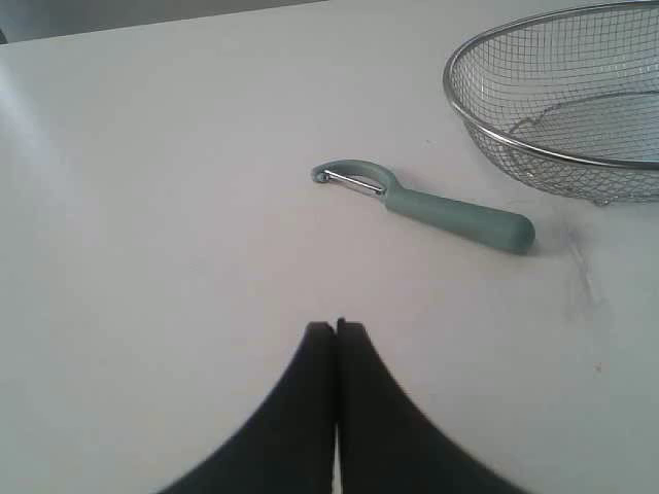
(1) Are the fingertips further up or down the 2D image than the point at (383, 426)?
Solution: Up
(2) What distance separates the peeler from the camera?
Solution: ~12.8 in
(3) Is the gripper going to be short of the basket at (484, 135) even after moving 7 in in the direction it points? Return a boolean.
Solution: True
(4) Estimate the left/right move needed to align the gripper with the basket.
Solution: 4.2 in to the right
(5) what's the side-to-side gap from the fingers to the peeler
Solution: 2.6 in to the right
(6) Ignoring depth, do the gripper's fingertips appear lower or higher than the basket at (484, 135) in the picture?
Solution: Lower
